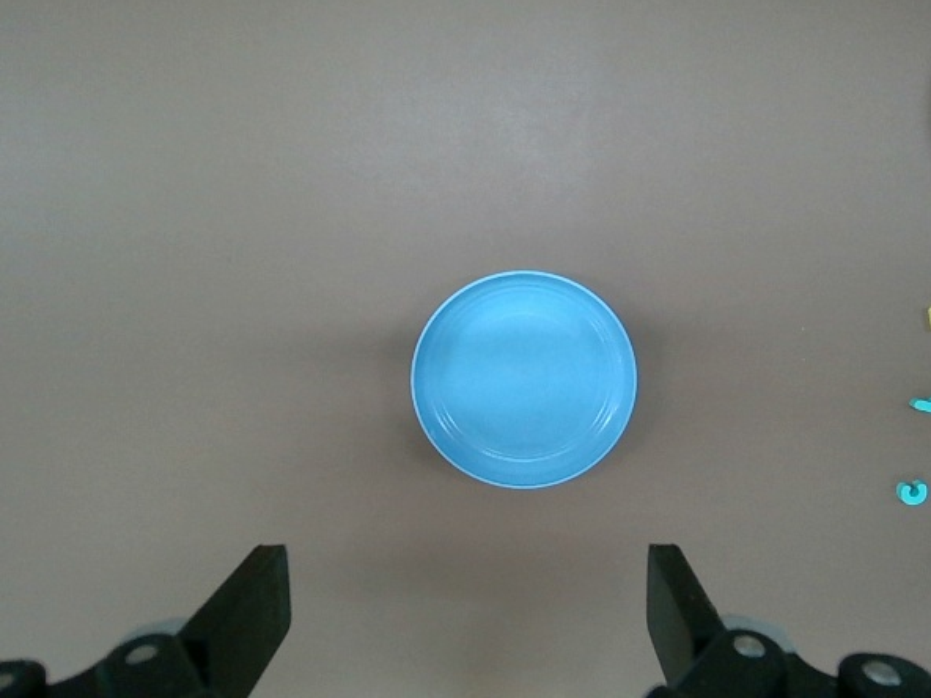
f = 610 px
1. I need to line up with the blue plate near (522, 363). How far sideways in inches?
0.9 inches right
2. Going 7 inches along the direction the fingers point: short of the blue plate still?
yep
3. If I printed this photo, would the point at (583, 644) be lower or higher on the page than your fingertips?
lower
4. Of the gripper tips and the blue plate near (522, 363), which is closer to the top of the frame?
the blue plate near (522, 363)
